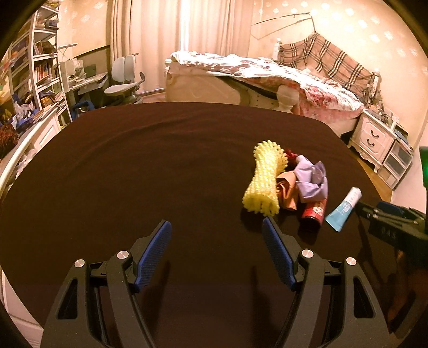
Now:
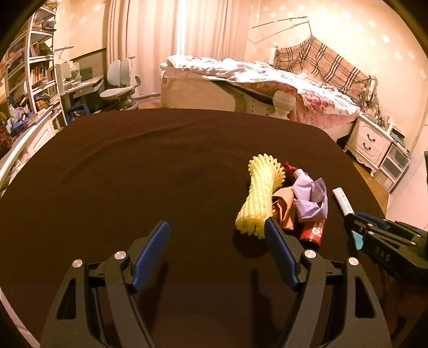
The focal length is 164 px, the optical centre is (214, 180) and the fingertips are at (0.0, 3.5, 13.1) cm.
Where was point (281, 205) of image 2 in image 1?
[284, 185]
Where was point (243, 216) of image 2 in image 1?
[250, 193]
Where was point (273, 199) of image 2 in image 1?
[277, 180]
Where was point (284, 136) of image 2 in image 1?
[287, 127]
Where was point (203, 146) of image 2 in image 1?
[208, 136]
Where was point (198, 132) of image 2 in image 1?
[202, 123]
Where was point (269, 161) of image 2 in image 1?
[273, 147]
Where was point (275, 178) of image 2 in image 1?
[279, 162]
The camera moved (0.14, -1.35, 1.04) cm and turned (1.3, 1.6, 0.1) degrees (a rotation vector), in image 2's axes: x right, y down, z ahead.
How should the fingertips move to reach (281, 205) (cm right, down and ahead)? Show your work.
In image 1: (284, 185)
Lens distortion: too large to triangulate
Depth ≈ 14.5 cm
Right of the camera ≈ 6.3 cm
Down from the camera ≈ 2.4 cm
Offset = (right, down, depth) − fingertips = (6.3, 2.4, 14.5) − (0.0, 3.5, 13.1) = (6.3, -1.1, 1.4) cm
Between the fingers? no
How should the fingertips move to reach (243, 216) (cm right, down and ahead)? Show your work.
In image 1: (250, 193)
Lens distortion: small
With the camera's turn undone = (250, 193) rotated by (-1.3, -1.6, -0.1) degrees = (245, 197)
Shift in y = 197 − 216 = -19 px
Pixels from centre = 197 − 180 = 17 px
Depth = (focal length × move down − pixels from centre × move ahead) ÷ shift = (164 × (-1.35) − 17 × 1.04) ÷ (-19) = (-221.4 − 17.68) ÷ (-19) = -239.08 ÷ (-19) = 12.6 cm
Right of the camera ≈ 2.3 cm
Down from the camera ≈ 2.9 cm
Offset = (right, down, depth) − fingertips = (2.3, 2.9, 12.6) − (0.0, 3.5, 13.1) = (2.3, -0.6, -0.5) cm
Between the fingers? maybe
